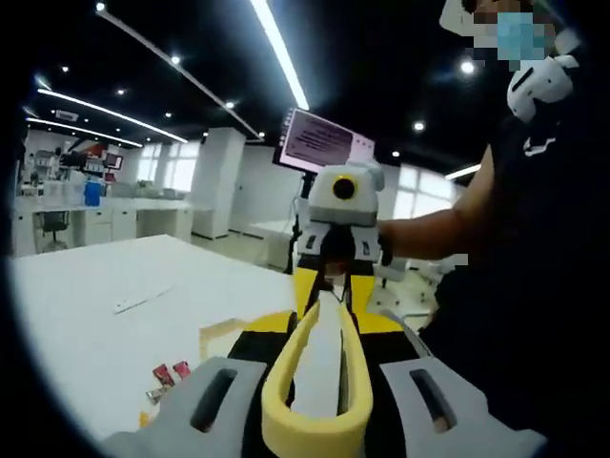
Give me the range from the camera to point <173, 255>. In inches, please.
about 31.8 inches

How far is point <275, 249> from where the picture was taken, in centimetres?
about 259.3 centimetres

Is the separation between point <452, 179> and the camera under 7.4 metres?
yes

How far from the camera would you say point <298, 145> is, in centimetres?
about 96.9 centimetres

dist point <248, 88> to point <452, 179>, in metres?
about 5.348 metres

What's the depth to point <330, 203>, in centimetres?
about 21.7 centimetres

